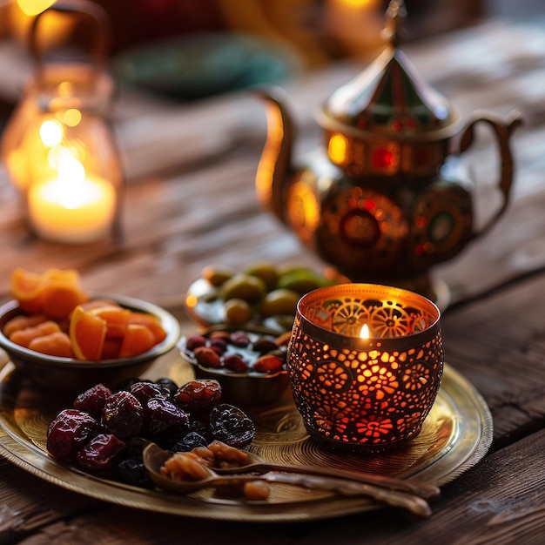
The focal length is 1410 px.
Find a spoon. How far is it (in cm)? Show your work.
Position in the image: (297, 477)
Endpoints: (145, 467), (425, 501)
Apparent size = √((425 - 145)² + (501 - 467)²) = 282 px
True size ≈ 13.8 cm
Distance from the camera = focal length · true size / apparent size = 1410 · 13.8 / 282 = 69.0 cm
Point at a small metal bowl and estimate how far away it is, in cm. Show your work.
Position in the image: (245, 380)
Endpoints: (183, 337), (281, 397)
Apparent size = √((281 - 183)² + (397 - 337)²) = 115 px
True size ≈ 6.4 cm
Distance from the camera = focal length · true size / apparent size = 1410 · 6.4 / 115 = 78.5 cm
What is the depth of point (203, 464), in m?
0.702
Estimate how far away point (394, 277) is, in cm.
93.9
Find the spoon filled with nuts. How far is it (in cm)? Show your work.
Position in the image: (259, 478)
Endpoints: (144, 462), (433, 496)
Apparent size = √((433 - 144)² + (496 - 462)²) = 291 px
True size ≈ 14.4 cm
Distance from the camera = focal length · true size / apparent size = 1410 · 14.4 / 291 = 69.8 cm
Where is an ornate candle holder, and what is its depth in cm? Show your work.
Position in the image: (366, 364)
Endpoints: (359, 449), (371, 284)
Apparent size = √((371 - 359)² + (449 - 284)²) = 165 px
True size ≈ 8.5 cm
Distance from the camera = focal length · true size / apparent size = 1410 · 8.5 / 165 = 72.6 cm
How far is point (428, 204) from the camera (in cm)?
91.3
